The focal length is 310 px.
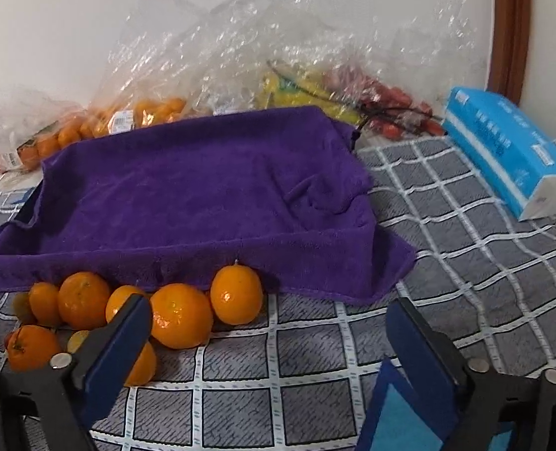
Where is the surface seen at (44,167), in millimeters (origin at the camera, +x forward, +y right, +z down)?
(269, -265, -63)

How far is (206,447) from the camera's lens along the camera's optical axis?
0.124 metres

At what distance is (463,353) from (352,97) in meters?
0.300

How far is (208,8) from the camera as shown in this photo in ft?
1.152

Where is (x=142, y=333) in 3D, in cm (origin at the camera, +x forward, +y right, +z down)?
(9.4, -4.6, 3.8)

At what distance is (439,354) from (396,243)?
5.80 inches

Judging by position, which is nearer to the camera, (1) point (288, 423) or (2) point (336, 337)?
(1) point (288, 423)

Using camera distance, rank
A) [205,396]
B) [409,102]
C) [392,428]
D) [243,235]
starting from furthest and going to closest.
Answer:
1. [409,102]
2. [243,235]
3. [205,396]
4. [392,428]

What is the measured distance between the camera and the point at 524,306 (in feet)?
0.491

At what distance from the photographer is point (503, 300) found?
0.516 ft

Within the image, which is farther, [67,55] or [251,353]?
[67,55]

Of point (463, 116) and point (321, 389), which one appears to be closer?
point (321, 389)

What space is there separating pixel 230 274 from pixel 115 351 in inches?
4.15

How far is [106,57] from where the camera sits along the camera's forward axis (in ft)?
1.298

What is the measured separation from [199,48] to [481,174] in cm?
38.0

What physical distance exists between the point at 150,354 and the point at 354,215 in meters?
0.157

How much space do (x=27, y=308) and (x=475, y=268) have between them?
33.9 cm

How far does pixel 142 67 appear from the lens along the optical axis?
1.201 feet

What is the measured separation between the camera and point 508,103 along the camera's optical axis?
0.250 meters

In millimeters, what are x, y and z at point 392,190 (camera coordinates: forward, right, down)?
(258, 103, -31)

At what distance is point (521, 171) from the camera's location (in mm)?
200

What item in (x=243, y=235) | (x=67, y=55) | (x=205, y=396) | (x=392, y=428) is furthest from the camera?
(x=67, y=55)

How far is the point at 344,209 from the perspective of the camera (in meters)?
0.228
